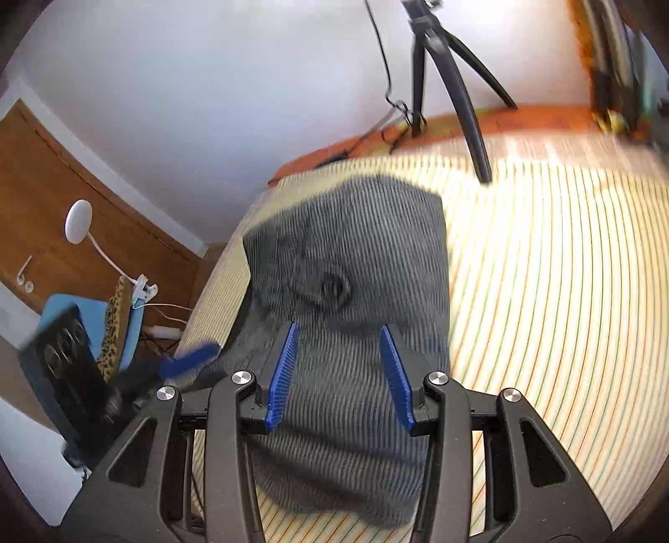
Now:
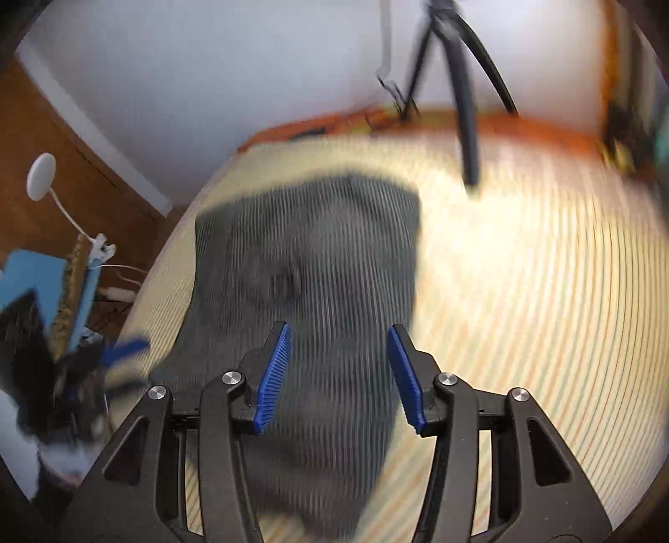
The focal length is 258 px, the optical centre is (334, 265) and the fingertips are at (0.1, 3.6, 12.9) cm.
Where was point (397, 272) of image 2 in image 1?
[428, 268]
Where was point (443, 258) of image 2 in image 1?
[468, 250]
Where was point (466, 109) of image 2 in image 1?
[466, 111]
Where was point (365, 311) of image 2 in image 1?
[404, 306]
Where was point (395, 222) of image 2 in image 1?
[421, 220]
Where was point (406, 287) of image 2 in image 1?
[437, 281]
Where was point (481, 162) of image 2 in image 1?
[490, 156]
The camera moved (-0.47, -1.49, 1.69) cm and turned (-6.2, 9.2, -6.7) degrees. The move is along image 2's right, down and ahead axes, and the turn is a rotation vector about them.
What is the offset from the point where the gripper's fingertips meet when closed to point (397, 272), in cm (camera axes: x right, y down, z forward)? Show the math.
In image 1: (428, 268)
Lens distortion: small
With the camera's turn undone = (428, 268) rotated by (6.2, -9.2, 6.7) degrees = (384, 249)
Disparity in y = 249 - 272 = -23 px
Pixels from centre = 249 - 265 = -16 px
Depth = (focal length * move down - pixels from centre * move ahead) / disparity = (258 * (-1.49) - (-16) * 1.69) / (-23) = (-384.42 - (-27.04)) / (-23) = -357.38 / (-23) = 15.5 cm
Right of the camera = (x - centre x) * depth / focal length = (397 - 334) * 15.5 / 258 = 3.8 cm
Down from the camera = (y - centre y) * depth / focal length = (272 - 265) * 15.5 / 258 = 0.4 cm
Offset = (right, down, depth) - fingertips = (3.8, 0.4, 15.5) - (0.1, 3.6, 12.9) = (3.7, -3.2, 2.6) cm
If I closed now, would that point be between the fingertips? no
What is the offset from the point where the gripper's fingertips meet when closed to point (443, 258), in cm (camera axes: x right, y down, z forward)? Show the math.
In image 1: (468, 250)
Lens distortion: too large to triangulate
Depth ≈ 17.6 cm
Right of the camera ≈ 7.9 cm
Down from the camera ≈ -0.5 cm
Offset = (right, down, depth) - fingertips = (7.9, -0.5, 17.6) - (0.1, 3.6, 12.9) = (7.8, -4.1, 4.7) cm
If I closed now, would that point be between the fingertips? no
